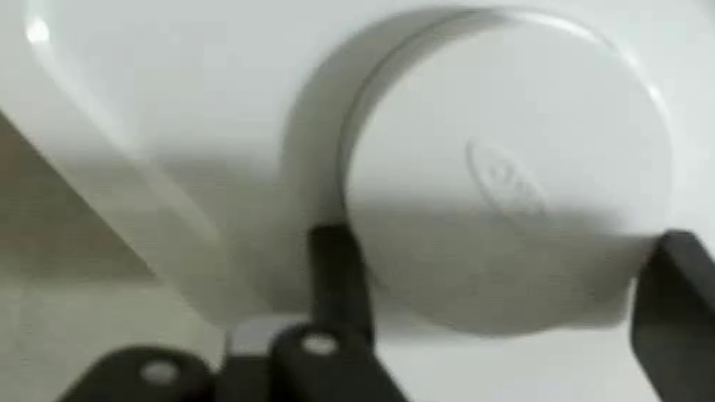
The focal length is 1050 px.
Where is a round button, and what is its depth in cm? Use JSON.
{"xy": [507, 132], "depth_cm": 15.7}
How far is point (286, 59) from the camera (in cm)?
16.2
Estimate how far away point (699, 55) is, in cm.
16.5
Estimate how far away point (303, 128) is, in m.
0.17
